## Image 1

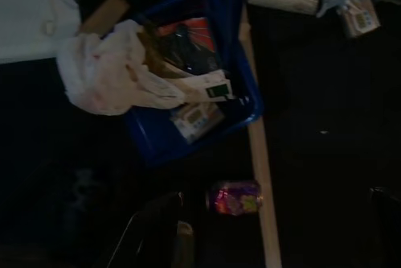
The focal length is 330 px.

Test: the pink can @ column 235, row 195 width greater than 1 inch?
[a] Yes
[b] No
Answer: a
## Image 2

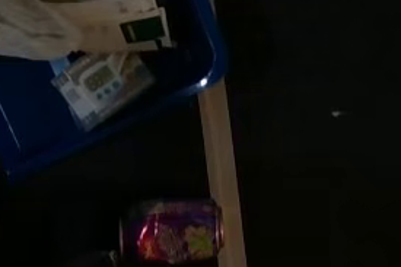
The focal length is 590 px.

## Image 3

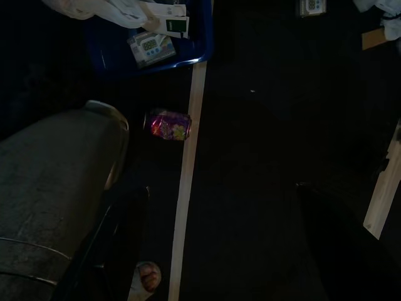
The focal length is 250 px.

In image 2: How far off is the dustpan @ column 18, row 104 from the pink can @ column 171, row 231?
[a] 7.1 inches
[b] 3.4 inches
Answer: a
